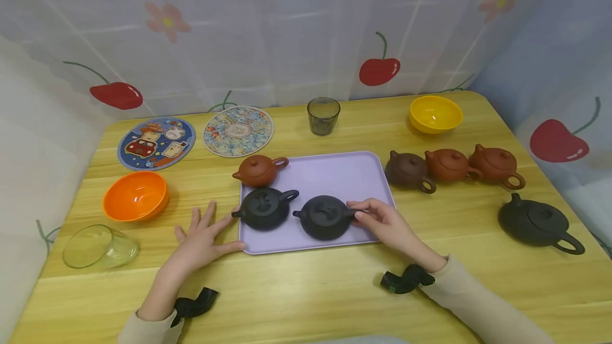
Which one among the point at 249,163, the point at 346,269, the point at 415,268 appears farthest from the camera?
the point at 249,163

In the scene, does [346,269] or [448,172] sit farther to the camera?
[448,172]

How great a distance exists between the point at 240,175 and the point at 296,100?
0.993 ft

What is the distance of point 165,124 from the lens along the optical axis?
590 millimetres

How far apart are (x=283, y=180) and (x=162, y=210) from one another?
252mm

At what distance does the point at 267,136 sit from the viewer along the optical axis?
0.56m

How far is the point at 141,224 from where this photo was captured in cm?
45.3

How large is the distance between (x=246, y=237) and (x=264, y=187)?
0.11m

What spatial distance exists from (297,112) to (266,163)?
0.23 meters

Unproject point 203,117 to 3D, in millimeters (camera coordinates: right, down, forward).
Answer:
(-267, -161, 605)

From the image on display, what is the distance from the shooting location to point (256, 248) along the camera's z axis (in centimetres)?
41.2

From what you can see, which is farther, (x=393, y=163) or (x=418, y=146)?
(x=418, y=146)

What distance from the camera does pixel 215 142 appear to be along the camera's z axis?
55.3cm

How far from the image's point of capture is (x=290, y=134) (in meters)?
0.57

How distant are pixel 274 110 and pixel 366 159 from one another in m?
0.29

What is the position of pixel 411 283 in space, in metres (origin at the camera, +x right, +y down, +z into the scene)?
(0.163, 0.188, 0.347)

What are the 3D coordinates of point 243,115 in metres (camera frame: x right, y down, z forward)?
(-0.159, -0.164, 0.596)

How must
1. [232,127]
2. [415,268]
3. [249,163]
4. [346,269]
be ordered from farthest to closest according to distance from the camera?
[232,127]
[249,163]
[346,269]
[415,268]

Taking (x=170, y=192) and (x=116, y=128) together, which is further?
(x=116, y=128)

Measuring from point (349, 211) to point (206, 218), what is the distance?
0.876 feet

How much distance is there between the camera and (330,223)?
39.0 cm

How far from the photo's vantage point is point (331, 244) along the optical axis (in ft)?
1.36

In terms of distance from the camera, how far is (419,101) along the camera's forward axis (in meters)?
0.51
